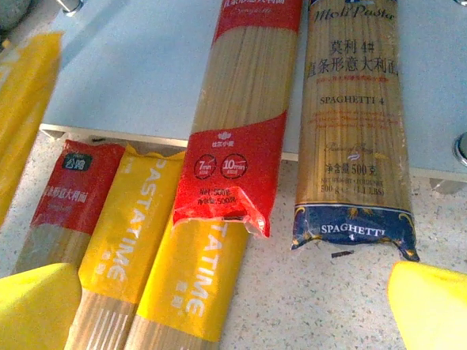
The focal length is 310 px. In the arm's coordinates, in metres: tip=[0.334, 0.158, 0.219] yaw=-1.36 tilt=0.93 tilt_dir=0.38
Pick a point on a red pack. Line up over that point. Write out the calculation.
Red pack: pixel (74, 193)
Spot straight below the gripper: (284, 301)
Error right in the picture ≈ -0.217 m
Error up in the picture ≈ 0.109 m
Picture right, in the arm's axes = (cos(yaw), sin(yaw)) = (cos(-1.36), sin(-1.36)) = (0.209, -0.978)
Picture up, in the arm's axes = (-sin(yaw), cos(yaw)) = (0.978, 0.209)
Move = error right · picture right + error up · picture up = -0.217 · (0.209, -0.978) + 0.109 · (0.978, 0.209) = (0.061, 0.235) m
Goal = tip + move = (0.334, 0.158) + (0.061, 0.235) = (0.395, 0.393) m
Length of the move = √(0.061² + 0.235²) = 0.243 m
Lined up already (within 0.02 m)? 0.243 ≥ 0.02, so no
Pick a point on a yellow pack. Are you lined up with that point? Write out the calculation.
Yellow pack: pixel (124, 243)
Spot straight below the gripper: (284, 301)
Error right in the picture ≈ -0.147 m
Error up in the picture ≈ 0.051 m
Picture right, in the arm's axes = (cos(yaw), sin(yaw)) = (cos(-1.36), sin(-1.36)) = (0.209, -0.978)
Picture up, in the arm's axes = (-sin(yaw), cos(yaw)) = (0.978, 0.209)
Move = error right · picture right + error up · picture up = -0.147 · (0.209, -0.978) + 0.051 · (0.978, 0.209) = (0.019, 0.154) m
Goal = tip + move = (0.334, 0.158) + (0.019, 0.154) = (0.353, 0.312) m
Length of the move = √(0.019² + 0.154²) = 0.155 m
Lined up (within 0.02 m)? 0.155 ≥ 0.02, so no
